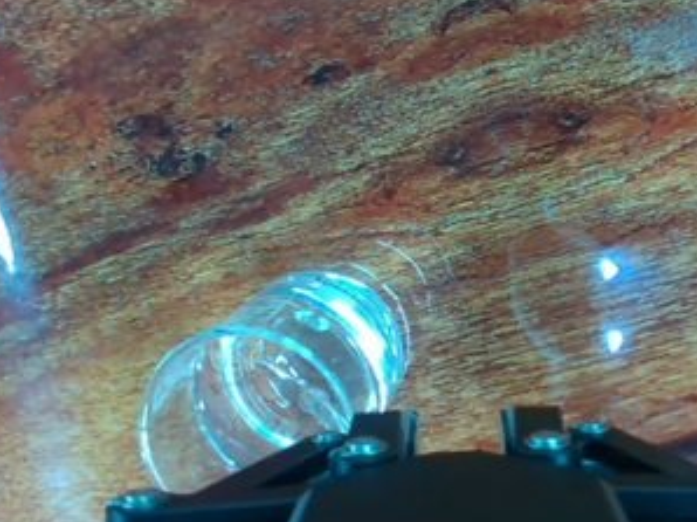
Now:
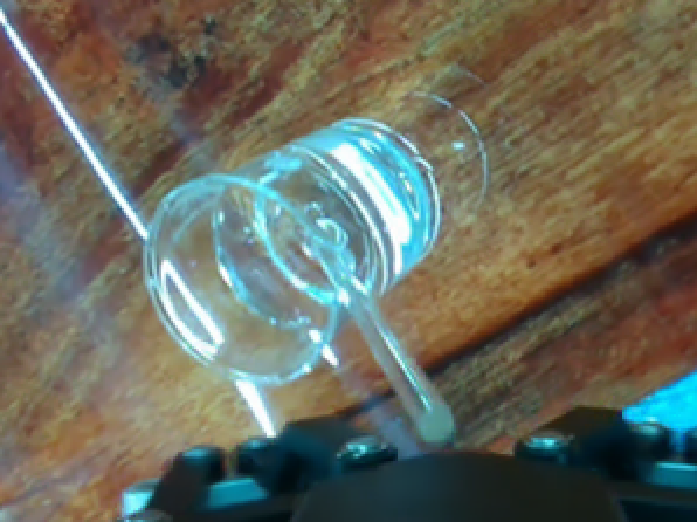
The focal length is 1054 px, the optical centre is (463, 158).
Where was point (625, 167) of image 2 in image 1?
[598, 390]
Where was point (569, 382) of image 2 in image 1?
out of view
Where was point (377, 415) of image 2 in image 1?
out of view
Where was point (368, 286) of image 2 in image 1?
hidden
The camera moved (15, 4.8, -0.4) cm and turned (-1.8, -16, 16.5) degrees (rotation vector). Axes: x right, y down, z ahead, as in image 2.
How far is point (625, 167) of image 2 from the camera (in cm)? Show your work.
In image 1: (598, 390)
Lens distortion: small
Corrected for the turn = (598, 390) rotated by (1.8, 16, -16.5) degrees = (974, 278)
Parallax in x = 974 - 625 = 349 px
Pixels from centre = 974 - 463 = 511 px
Depth = (focal length · move right - pixels from centre · move ahead) / parallax = (1054 · 15 - 511 · (-0.4)) / 349 = (15810 - (-204.4)) / 349 = 16014.4 / 349 = 45.9 cm
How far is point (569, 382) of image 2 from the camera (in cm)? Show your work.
In image 1: out of view, so can't triangulate
Depth ≈ 49.6 cm
